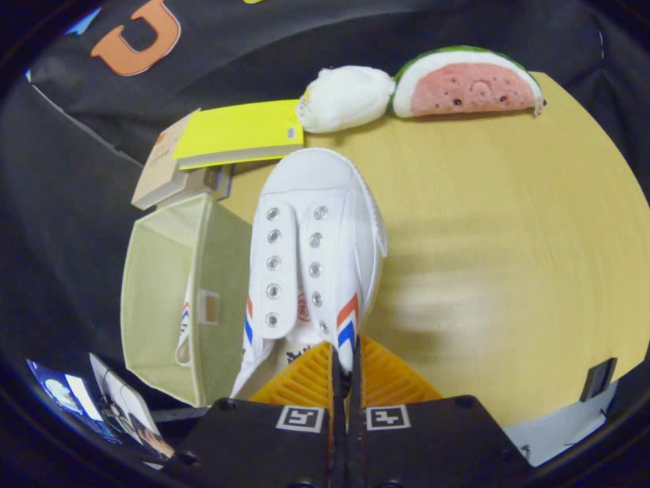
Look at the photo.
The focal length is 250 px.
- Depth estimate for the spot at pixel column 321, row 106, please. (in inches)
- about 14.2 in
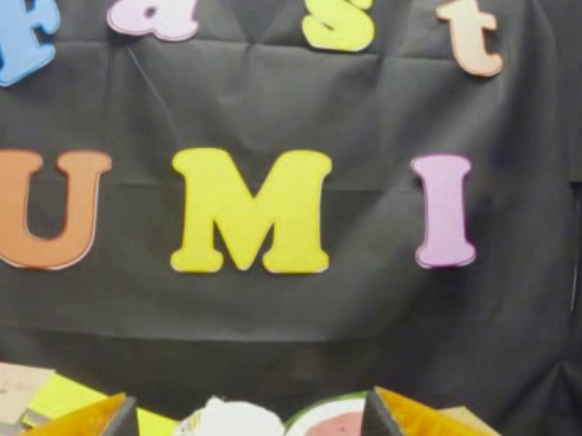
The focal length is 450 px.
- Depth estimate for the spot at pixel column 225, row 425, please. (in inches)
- about 25.6 in
